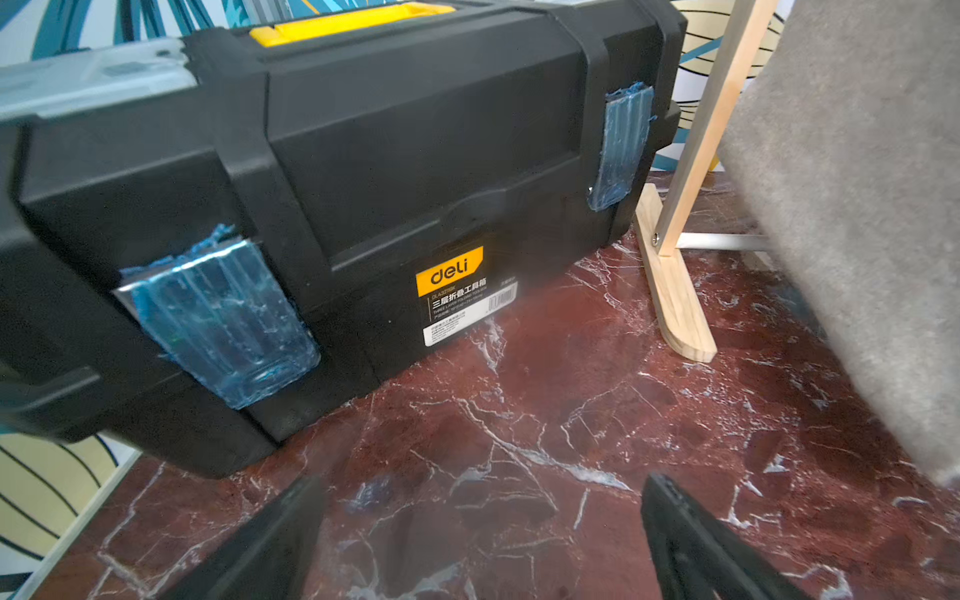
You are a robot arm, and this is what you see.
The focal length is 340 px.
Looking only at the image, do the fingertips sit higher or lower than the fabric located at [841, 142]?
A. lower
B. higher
A.
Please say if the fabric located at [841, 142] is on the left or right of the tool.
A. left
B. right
B.
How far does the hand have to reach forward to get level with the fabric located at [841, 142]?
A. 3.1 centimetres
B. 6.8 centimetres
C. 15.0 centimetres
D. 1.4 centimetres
C.
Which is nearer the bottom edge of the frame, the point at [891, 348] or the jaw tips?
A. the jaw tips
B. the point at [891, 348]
A.
